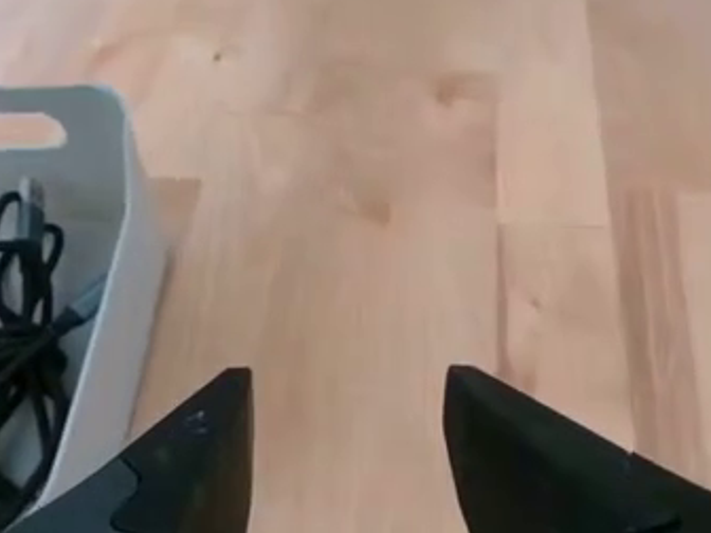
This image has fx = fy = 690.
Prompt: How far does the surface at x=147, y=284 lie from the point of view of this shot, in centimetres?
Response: ~27.1 cm.

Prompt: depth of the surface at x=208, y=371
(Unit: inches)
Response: ~10.8 in.

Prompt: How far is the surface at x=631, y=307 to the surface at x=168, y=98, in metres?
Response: ~0.251 m.

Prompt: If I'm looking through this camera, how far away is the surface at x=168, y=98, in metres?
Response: ~0.366 m.

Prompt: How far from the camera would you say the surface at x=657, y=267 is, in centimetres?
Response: ~29.1 cm.

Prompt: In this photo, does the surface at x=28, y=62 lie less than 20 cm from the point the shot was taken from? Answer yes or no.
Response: No.

